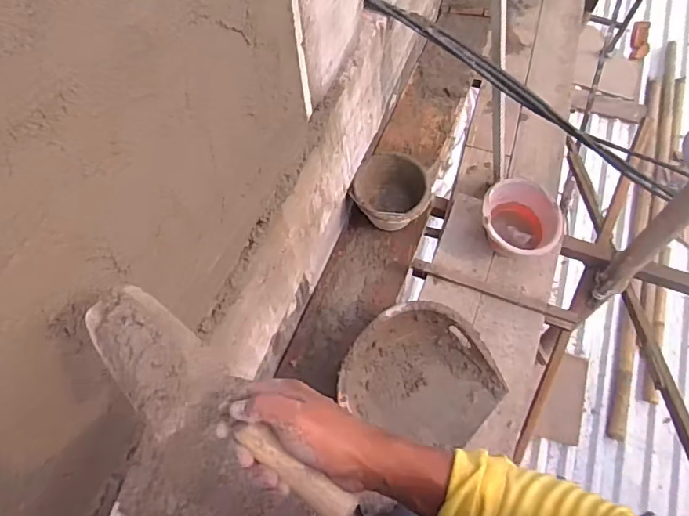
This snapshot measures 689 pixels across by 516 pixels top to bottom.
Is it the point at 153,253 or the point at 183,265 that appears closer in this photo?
the point at 153,253

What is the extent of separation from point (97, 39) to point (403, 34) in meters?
1.258

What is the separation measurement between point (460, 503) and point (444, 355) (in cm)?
110.7

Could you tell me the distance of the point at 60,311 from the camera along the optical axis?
57.2 cm

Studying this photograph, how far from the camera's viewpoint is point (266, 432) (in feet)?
1.540

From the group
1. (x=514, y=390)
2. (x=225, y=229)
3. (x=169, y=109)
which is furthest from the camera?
(x=514, y=390)

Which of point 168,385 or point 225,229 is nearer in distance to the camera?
point 168,385

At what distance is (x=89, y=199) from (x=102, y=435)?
1.144ft

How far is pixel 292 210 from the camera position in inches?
43.08

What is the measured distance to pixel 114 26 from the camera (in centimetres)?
48.6

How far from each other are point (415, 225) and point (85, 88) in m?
1.353

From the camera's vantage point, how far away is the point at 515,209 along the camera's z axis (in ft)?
5.219

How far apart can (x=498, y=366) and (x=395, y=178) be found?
0.706 meters

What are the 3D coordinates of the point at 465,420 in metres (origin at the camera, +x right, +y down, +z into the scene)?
(0.351, 0.459, 1.472)

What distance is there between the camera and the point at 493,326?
1554 mm

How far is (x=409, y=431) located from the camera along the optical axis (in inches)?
58.01

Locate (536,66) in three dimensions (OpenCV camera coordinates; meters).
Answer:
(0.839, -0.838, 2.071)

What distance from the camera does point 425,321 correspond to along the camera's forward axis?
1506mm

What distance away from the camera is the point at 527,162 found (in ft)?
6.073

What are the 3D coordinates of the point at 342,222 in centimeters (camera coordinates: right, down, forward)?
(0.2, -12.6, 177.0)

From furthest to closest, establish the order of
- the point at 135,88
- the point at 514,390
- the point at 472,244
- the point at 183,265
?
the point at 472,244 → the point at 514,390 → the point at 183,265 → the point at 135,88

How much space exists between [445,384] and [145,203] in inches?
43.49

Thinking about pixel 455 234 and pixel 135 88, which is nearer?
pixel 135 88
